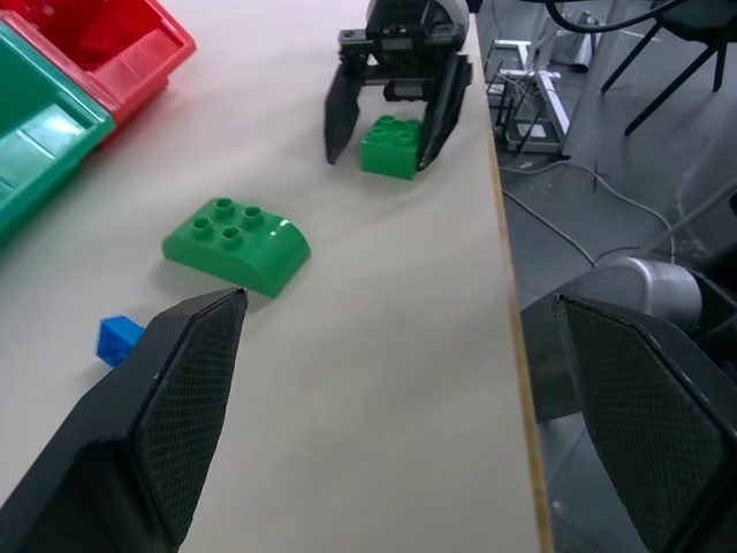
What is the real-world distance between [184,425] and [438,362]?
11.3cm

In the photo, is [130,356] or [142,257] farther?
[142,257]

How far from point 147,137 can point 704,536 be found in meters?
0.317

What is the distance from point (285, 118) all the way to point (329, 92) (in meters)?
0.042

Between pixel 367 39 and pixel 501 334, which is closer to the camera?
pixel 501 334

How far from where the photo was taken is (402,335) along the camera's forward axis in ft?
0.580

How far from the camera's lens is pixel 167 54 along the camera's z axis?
30.5 cm

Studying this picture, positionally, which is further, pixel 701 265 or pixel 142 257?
pixel 701 265

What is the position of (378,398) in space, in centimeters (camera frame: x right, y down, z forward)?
(0.4, 4.1, 15.7)

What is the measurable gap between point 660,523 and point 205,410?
0.073 meters

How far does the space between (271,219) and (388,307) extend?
0.216ft

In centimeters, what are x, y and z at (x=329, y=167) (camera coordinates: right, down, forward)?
(-2.2, -6.4, 26.3)

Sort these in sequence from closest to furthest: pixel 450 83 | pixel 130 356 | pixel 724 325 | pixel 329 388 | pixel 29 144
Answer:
1. pixel 130 356
2. pixel 329 388
3. pixel 29 144
4. pixel 450 83
5. pixel 724 325

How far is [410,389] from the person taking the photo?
158 millimetres

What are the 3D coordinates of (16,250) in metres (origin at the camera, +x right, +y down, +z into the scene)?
(-0.168, -0.013, 0.215)

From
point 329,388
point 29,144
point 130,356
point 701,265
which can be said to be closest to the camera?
point 130,356

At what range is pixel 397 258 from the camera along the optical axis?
8.23 inches

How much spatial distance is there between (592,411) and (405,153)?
7.23 inches

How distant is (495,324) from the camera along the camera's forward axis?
0.180m

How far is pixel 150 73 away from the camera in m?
0.285

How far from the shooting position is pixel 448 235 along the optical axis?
0.220 metres

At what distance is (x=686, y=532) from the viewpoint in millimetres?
63

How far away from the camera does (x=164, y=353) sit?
0.068 meters
